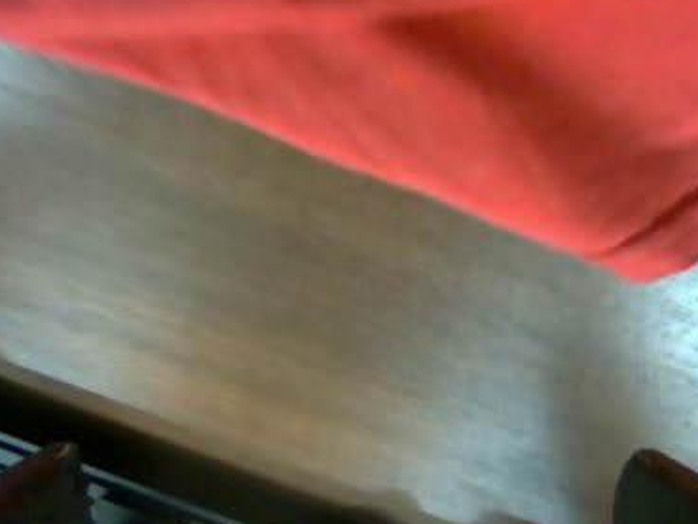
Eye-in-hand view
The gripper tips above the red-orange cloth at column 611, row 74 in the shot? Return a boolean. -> false
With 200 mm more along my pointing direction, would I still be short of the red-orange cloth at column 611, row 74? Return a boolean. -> false
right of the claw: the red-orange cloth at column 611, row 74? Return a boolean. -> true
